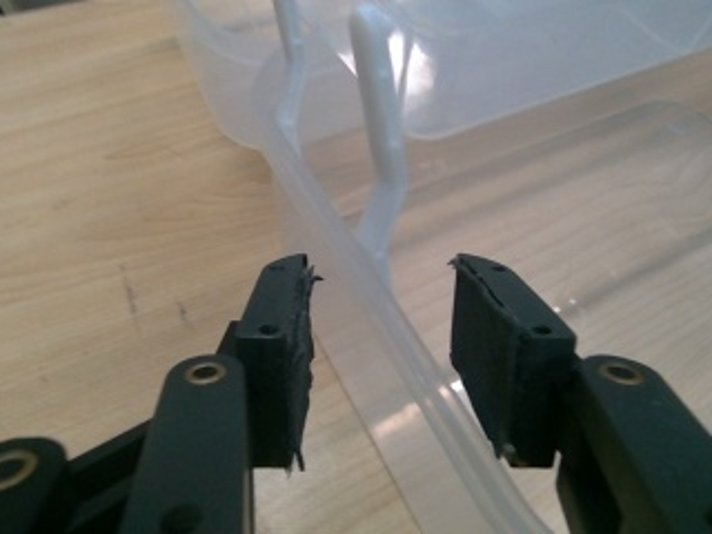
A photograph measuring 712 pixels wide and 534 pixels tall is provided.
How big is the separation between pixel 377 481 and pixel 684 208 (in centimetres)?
23.5

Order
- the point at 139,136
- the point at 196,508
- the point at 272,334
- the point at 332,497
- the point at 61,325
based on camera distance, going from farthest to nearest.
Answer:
the point at 139,136 > the point at 61,325 > the point at 332,497 > the point at 272,334 > the point at 196,508

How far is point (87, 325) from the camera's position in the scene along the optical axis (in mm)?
215

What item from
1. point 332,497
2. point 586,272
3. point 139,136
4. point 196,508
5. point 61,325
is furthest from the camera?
point 139,136

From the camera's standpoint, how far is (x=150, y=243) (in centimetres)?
24.3

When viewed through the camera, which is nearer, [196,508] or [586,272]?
[196,508]

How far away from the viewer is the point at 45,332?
0.694 ft

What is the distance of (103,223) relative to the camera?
0.248m

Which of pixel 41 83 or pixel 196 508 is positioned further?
pixel 41 83

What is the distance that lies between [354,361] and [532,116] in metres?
0.212

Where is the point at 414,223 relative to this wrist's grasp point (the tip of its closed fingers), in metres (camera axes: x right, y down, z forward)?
(0.032, -0.019, 0.156)

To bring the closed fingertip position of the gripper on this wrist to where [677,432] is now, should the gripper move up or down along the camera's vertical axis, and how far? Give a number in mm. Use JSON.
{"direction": "down", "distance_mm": 25}

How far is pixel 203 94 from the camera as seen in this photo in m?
0.310

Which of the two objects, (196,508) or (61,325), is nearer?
(196,508)

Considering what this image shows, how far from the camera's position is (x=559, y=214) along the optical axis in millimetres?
275

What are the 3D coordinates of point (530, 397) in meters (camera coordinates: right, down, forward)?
(0.028, 0.021, 0.078)

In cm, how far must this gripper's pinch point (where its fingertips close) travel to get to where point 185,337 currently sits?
13.8

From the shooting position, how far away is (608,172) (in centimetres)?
29.7

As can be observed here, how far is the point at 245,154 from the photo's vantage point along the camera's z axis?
28.4 centimetres

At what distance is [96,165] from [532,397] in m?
0.272

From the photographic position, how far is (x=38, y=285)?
224 mm

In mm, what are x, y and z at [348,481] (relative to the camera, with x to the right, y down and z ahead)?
(-3, 84, 188)

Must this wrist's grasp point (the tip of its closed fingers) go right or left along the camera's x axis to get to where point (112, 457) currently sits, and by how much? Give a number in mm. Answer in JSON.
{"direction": "left", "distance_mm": 32}

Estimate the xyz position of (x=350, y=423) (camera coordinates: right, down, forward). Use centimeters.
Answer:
(-0.3, 6.5, 20.1)

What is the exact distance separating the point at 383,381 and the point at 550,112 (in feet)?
0.736

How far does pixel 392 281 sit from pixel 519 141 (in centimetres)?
13.8

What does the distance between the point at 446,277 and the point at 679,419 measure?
18.4 cm
